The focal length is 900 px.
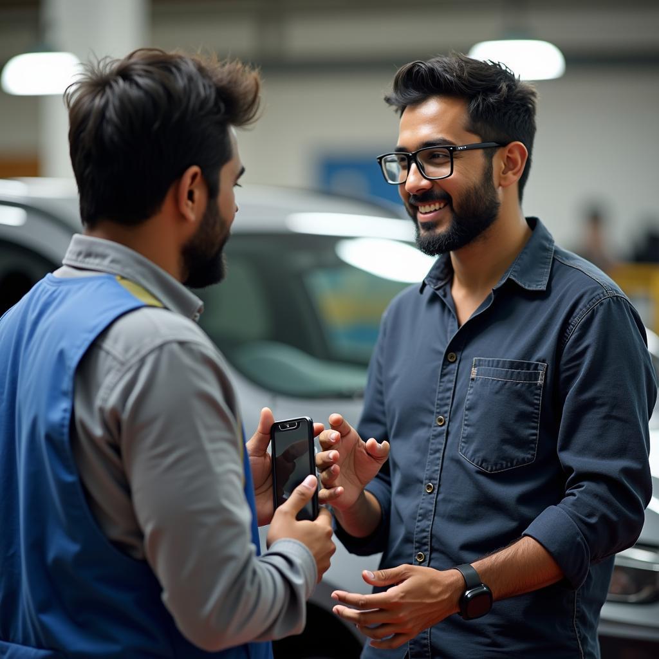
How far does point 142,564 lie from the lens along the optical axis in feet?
3.65

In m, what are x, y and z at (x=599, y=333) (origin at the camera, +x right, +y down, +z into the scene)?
(0.45, 0.01, 1.52)

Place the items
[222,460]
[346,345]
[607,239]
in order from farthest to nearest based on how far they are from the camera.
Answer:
[607,239]
[346,345]
[222,460]

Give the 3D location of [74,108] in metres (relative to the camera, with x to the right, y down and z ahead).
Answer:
(-0.34, -0.29, 1.20)

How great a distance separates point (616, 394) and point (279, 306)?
2233 millimetres

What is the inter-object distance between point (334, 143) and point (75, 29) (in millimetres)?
5441

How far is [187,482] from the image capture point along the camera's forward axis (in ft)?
3.42

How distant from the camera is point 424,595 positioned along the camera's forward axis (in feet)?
4.75

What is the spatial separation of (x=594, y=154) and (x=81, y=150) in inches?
419

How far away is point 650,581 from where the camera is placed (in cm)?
207

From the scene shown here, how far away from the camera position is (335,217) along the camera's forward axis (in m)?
3.25

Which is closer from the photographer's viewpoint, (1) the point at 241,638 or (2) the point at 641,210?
(1) the point at 241,638

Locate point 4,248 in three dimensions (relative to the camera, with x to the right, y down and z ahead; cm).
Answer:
(-96, -24, 267)

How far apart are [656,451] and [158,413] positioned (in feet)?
5.53

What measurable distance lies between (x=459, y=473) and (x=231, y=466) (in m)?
0.64

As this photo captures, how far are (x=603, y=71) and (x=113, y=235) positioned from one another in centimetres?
1053

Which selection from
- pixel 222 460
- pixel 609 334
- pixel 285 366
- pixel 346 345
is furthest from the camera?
pixel 346 345

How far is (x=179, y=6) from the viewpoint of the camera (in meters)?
11.2

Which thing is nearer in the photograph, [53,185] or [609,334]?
[609,334]

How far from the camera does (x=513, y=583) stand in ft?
4.87

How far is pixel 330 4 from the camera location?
1096 cm

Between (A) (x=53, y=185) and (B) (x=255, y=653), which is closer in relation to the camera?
(B) (x=255, y=653)

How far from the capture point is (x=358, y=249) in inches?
125
